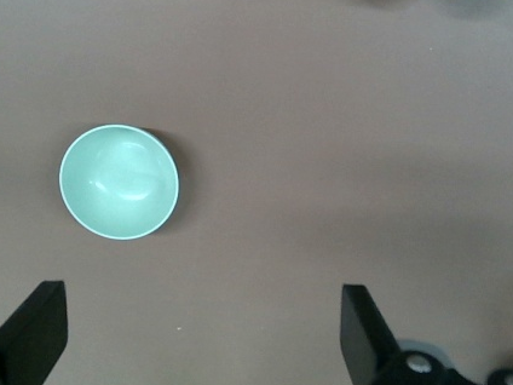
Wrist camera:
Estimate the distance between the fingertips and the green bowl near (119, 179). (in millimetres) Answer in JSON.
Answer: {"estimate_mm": 434}
